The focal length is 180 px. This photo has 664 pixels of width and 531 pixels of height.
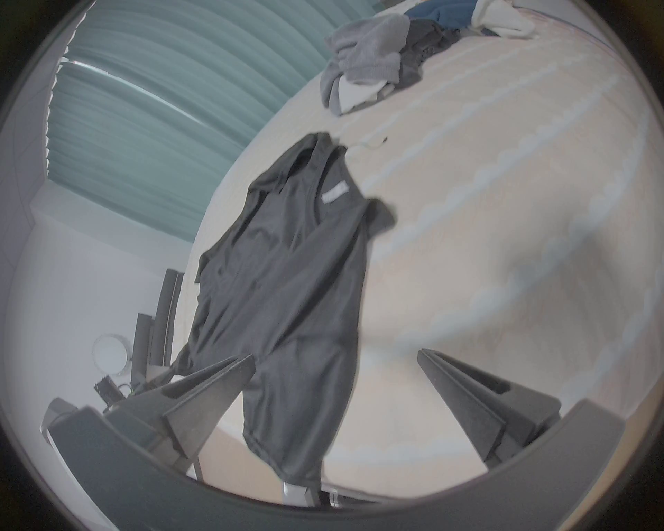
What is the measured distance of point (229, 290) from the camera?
306 mm

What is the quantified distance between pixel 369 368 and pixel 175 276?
105.23 inches

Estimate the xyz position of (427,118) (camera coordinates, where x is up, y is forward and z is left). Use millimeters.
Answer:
(164, 149, -108)

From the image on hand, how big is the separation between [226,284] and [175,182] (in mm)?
1943

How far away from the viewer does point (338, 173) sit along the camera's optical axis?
20.7cm

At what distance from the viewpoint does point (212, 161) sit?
1.321 m

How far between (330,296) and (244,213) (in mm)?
314

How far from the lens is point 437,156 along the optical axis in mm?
132

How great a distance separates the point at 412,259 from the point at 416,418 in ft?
0.361

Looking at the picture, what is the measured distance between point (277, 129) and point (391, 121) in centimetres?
60.5

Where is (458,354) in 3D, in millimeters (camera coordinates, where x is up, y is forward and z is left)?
(-54, 87, -76)

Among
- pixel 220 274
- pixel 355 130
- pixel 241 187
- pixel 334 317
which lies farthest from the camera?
pixel 241 187

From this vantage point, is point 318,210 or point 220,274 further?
point 220,274

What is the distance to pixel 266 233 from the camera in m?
0.278

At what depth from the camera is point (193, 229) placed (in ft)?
6.424

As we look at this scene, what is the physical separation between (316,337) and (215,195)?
4.598 ft

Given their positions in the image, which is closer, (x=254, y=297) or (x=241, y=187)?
(x=254, y=297)

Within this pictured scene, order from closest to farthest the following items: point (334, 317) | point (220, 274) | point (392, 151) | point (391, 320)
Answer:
point (391, 320) < point (334, 317) < point (392, 151) < point (220, 274)

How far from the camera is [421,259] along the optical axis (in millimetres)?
121

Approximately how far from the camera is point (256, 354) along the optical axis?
0.198m

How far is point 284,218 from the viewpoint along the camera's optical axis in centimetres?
25.0

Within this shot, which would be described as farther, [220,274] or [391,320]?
[220,274]

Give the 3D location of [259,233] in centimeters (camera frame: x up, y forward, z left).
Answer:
(5.6, 29.4, 12.4)
